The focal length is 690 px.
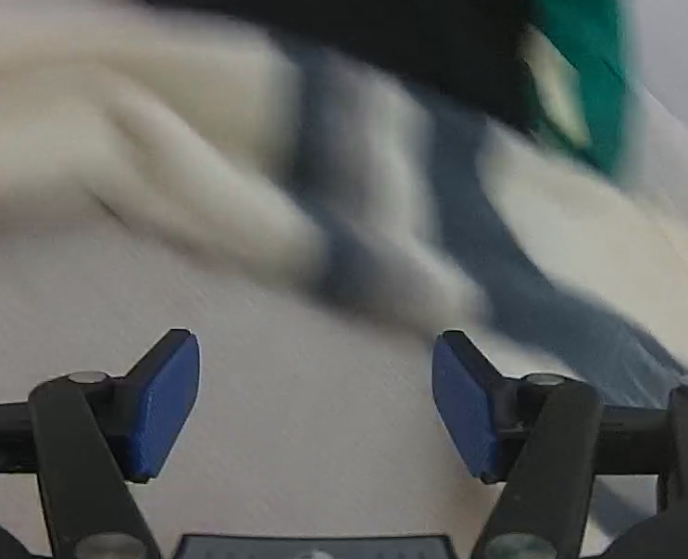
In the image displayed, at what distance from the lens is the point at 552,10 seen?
0.492 m

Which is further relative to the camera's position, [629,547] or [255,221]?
[255,221]

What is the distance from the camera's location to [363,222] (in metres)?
0.396

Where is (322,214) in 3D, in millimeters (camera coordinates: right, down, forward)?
(-11, -34, 360)

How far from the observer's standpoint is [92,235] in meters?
0.321

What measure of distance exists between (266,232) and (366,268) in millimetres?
56

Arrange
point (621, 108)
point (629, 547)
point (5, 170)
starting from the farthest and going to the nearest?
point (621, 108) → point (5, 170) → point (629, 547)

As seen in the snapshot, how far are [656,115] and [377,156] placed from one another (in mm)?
613

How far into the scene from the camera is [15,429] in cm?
9.1

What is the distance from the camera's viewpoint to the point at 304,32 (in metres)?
0.416

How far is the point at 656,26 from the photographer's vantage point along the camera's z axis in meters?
1.623

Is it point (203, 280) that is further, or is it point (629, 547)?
point (203, 280)

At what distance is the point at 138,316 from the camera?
1.014 feet

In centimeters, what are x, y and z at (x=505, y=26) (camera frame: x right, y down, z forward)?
(12.4, -18.8, 48.6)

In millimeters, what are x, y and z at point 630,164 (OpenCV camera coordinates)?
(311, -116, 693)

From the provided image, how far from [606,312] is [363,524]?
251mm

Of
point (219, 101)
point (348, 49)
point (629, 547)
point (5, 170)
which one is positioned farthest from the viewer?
point (348, 49)

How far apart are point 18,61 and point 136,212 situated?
0.096 m

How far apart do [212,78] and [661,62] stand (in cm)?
166.5

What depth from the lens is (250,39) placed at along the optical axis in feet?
1.162

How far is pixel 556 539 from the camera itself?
2.62 inches

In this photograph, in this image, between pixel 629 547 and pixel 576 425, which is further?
pixel 576 425

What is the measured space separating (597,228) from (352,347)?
290 mm
